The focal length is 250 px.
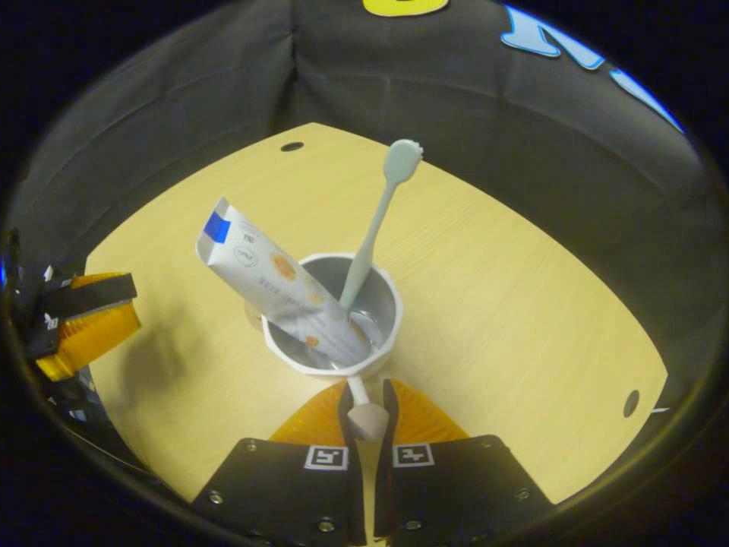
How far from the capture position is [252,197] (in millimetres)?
375

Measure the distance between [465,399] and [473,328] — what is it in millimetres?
80

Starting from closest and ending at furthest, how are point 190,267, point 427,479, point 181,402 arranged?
1. point 427,479
2. point 181,402
3. point 190,267

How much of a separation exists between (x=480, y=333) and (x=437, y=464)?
0.622ft

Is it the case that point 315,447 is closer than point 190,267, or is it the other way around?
point 315,447

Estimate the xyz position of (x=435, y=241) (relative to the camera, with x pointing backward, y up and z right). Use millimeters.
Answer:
(-295, 45, 86)

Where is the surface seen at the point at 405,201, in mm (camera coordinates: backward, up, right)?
(-344, 118, 59)

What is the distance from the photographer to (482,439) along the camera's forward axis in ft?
0.211

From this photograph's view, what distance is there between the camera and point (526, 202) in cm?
38.8

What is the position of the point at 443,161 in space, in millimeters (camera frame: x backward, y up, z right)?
(-510, 299, 183)

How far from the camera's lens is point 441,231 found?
306mm

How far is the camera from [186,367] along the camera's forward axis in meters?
0.209

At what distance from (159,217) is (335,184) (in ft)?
1.222

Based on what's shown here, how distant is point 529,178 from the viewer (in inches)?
13.94

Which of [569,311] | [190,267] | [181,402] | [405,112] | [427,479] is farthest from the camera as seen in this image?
[405,112]

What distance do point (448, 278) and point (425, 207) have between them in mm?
135

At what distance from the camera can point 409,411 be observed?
0.319ft

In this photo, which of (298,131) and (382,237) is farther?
(298,131)

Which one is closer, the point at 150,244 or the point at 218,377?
the point at 218,377

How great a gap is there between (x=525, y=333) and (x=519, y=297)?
0.157ft

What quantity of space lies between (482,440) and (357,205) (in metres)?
0.332

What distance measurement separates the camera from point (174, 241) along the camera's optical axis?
0.327m

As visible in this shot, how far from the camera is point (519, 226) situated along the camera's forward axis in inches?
12.28
